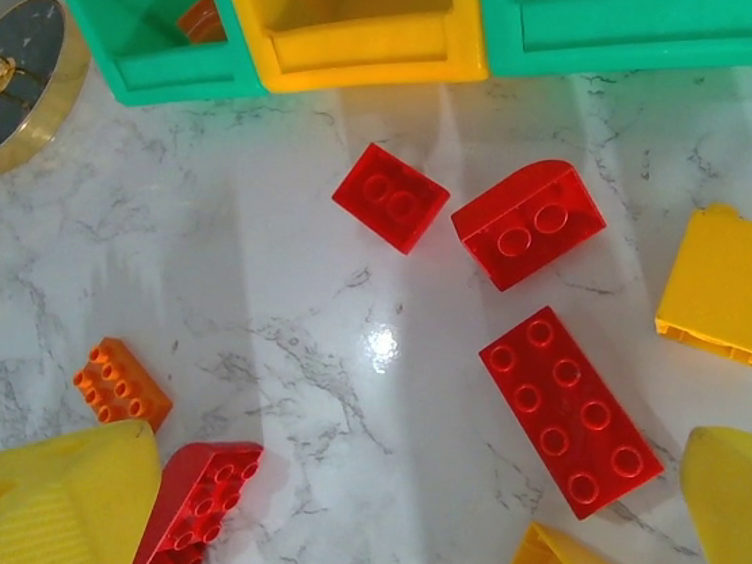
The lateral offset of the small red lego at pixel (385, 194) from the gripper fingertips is 0.016 meters to the left.
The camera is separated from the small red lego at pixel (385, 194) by 0.233 meters.
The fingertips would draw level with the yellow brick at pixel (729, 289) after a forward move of 0.069 meters.
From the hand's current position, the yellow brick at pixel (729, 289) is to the right.
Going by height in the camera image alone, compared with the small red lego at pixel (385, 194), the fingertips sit lower.
